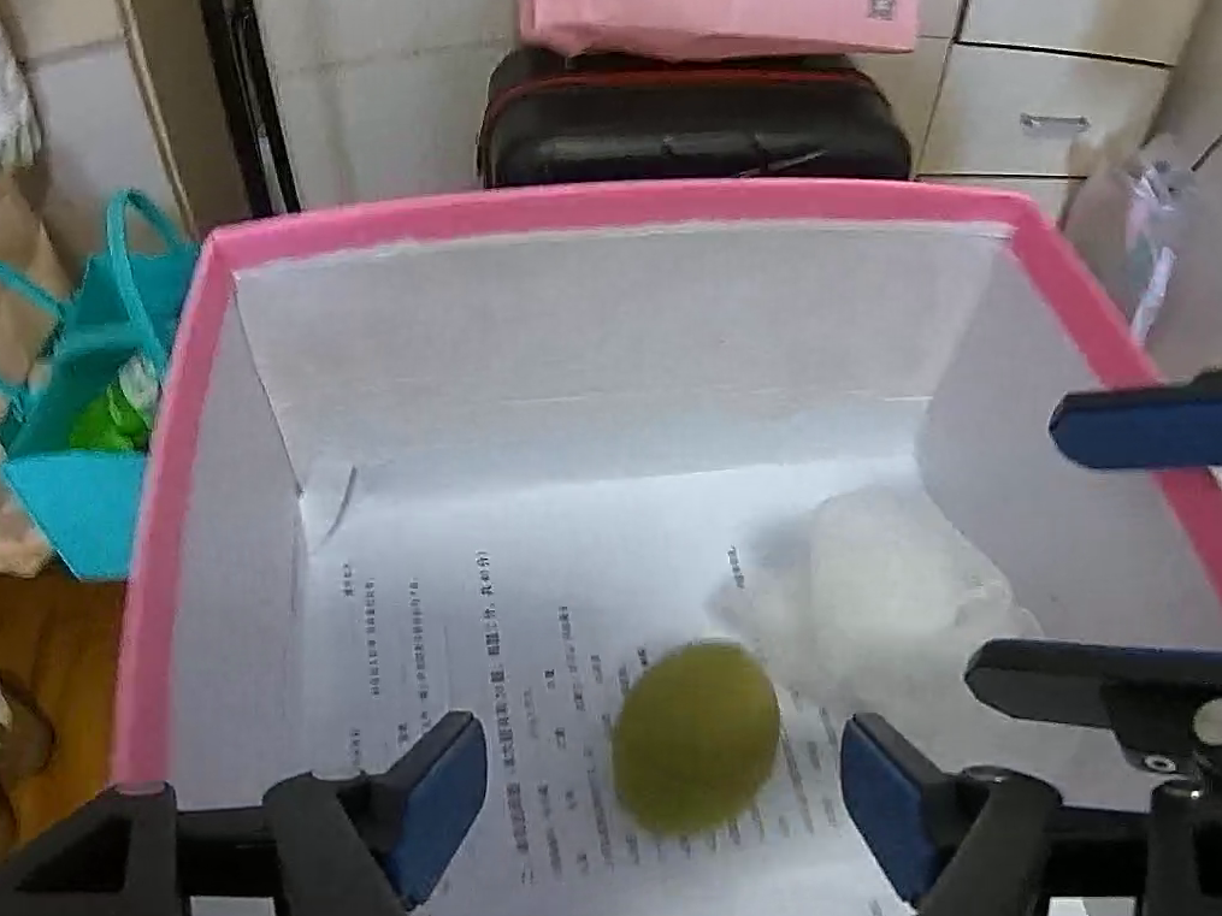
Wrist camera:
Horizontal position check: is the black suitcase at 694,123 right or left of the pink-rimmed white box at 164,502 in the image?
right
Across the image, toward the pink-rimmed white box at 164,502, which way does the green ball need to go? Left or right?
left
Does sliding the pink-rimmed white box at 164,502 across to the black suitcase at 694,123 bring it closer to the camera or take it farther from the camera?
farther
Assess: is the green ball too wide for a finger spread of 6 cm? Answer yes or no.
No.
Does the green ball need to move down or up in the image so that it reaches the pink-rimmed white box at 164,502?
up
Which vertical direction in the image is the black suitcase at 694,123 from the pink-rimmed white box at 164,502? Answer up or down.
up
